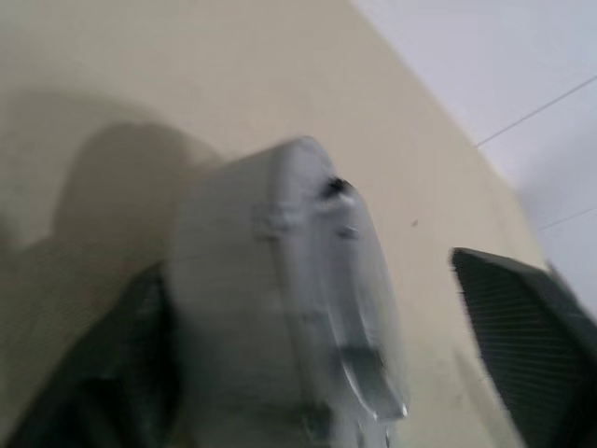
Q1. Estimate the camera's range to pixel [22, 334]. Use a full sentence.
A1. In camera coordinates, pixel [22, 334] has a depth of 7.8 cm.

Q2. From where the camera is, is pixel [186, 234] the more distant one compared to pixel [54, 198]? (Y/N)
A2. N.

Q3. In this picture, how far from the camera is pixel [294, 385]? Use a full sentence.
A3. From the viewpoint of this photo, pixel [294, 385] is 6.1 cm away.

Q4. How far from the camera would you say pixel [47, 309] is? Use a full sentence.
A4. Pixel [47, 309] is at a depth of 8.3 cm.

